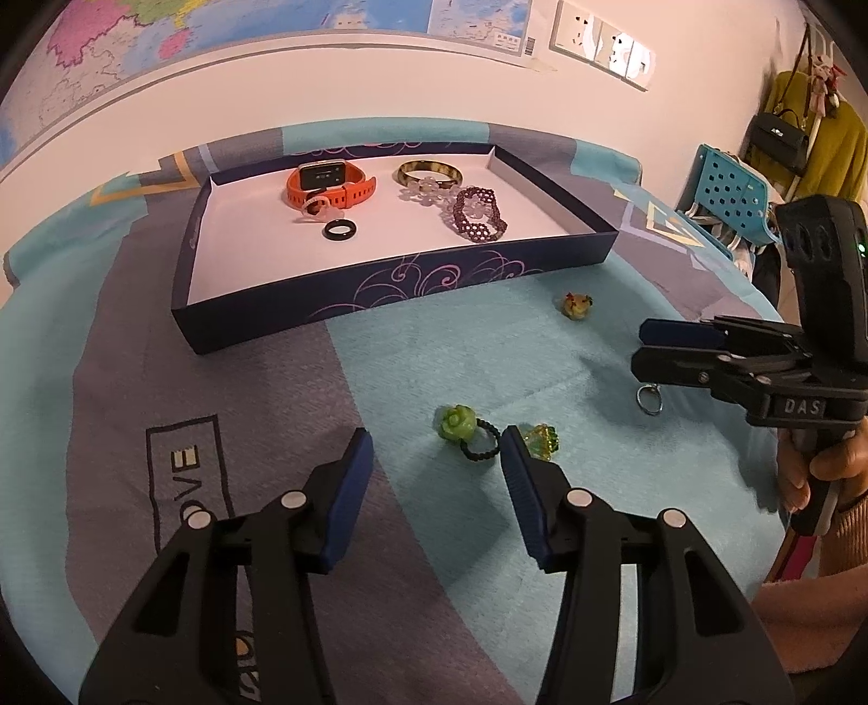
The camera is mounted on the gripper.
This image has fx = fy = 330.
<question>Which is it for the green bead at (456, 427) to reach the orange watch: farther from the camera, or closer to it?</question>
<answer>farther</answer>
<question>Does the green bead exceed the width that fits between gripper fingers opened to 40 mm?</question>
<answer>nope</answer>
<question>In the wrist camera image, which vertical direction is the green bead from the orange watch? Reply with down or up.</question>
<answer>down</answer>
